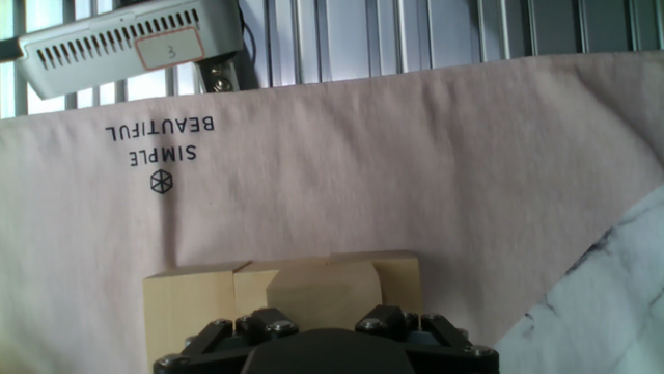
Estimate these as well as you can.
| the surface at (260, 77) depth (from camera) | 15 inches |
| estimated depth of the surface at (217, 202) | 14 inches |
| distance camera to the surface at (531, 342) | 14 inches |
